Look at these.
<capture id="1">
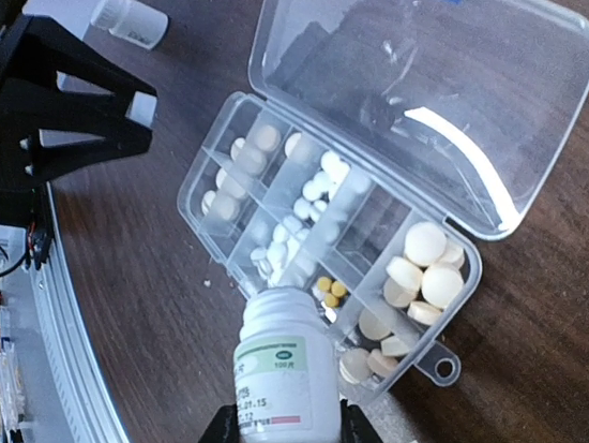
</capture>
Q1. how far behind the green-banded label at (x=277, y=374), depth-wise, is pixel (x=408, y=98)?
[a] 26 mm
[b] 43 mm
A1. [b]

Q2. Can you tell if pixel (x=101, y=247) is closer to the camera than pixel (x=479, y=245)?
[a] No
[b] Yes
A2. [a]

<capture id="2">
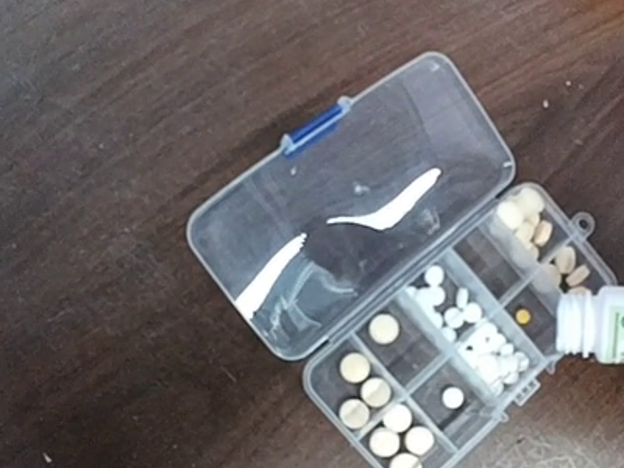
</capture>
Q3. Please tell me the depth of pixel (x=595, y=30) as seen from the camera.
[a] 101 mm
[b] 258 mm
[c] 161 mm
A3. [b]

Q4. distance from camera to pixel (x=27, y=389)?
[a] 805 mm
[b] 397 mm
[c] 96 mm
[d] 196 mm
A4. [d]

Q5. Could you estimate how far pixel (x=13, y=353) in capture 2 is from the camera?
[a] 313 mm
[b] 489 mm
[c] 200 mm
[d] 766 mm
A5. [c]

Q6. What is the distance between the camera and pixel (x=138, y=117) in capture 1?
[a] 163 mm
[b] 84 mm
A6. [a]

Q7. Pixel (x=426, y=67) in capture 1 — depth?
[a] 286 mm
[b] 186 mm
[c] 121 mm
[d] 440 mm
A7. [c]

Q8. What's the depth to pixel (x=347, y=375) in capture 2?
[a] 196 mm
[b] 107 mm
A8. [a]

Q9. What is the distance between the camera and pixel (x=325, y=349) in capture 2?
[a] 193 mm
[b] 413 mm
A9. [a]

